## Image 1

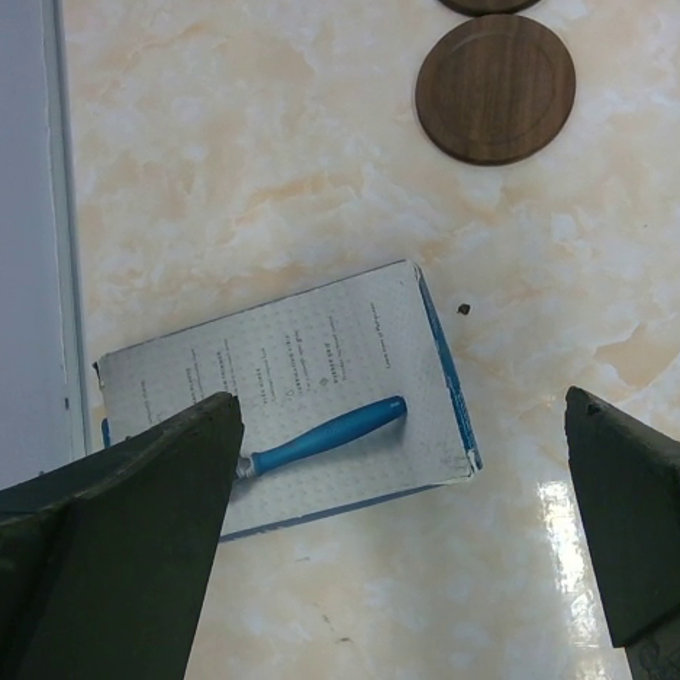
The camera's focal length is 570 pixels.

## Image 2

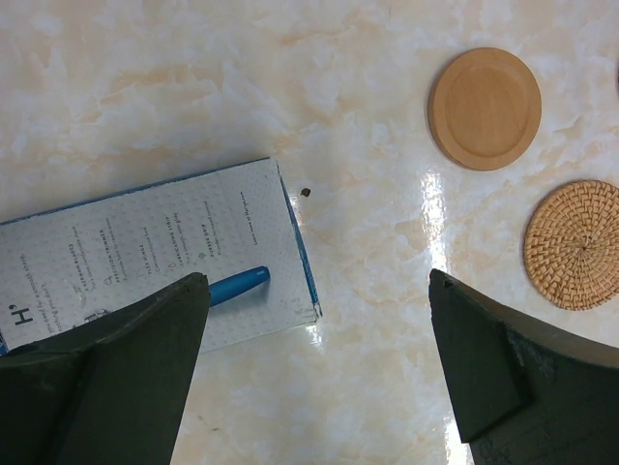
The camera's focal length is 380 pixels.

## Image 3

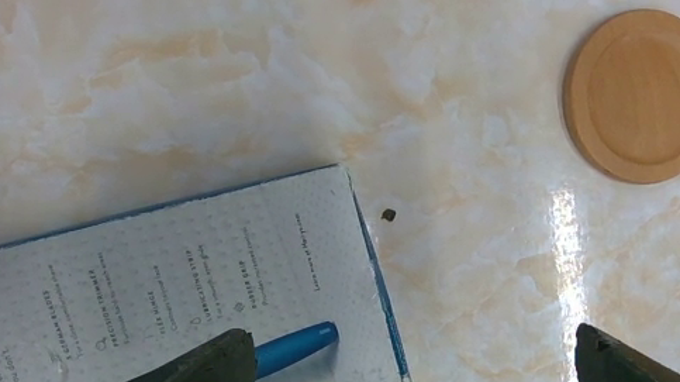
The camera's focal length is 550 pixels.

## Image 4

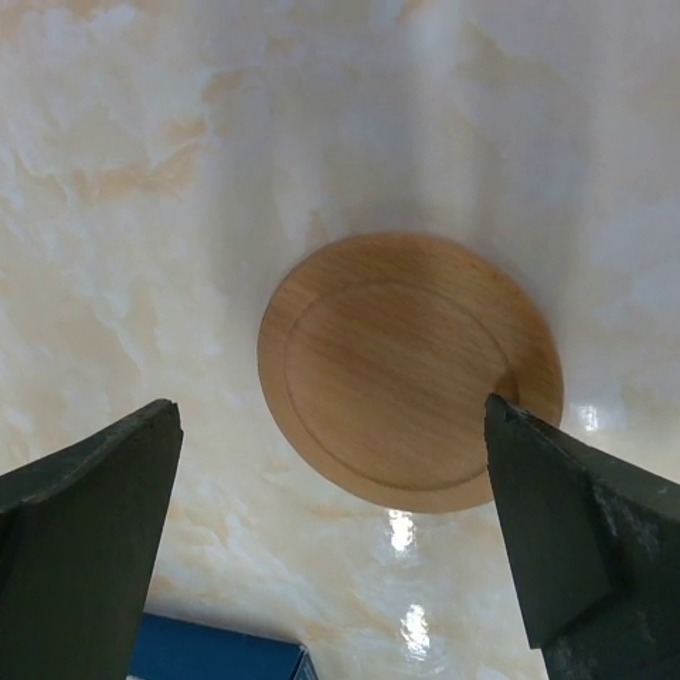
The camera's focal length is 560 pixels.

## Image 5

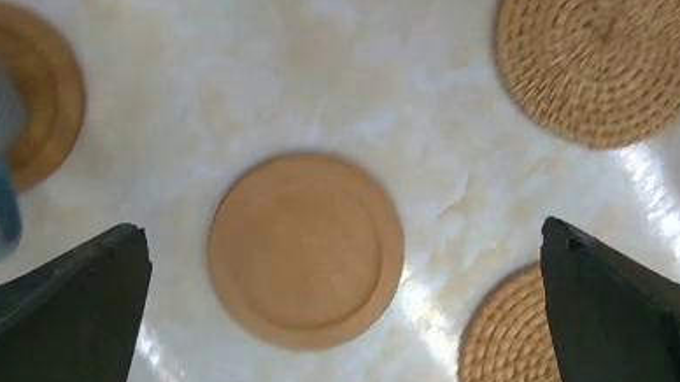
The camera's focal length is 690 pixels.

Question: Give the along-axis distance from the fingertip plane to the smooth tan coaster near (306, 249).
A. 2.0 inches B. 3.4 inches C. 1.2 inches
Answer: B.

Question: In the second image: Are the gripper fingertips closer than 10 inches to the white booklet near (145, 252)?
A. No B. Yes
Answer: B.

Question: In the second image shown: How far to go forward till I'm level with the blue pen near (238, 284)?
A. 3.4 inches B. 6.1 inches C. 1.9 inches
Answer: C.

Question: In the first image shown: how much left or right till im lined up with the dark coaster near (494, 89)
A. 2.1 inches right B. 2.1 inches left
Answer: A.

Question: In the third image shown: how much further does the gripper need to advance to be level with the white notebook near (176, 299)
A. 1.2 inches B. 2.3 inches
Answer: B.

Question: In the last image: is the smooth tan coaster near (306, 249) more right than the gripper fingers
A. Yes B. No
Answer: B.

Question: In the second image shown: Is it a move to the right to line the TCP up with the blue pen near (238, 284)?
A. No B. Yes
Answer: A.

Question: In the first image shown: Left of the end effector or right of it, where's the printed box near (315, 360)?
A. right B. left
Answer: B.

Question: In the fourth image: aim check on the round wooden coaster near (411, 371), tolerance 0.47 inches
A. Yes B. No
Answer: B.

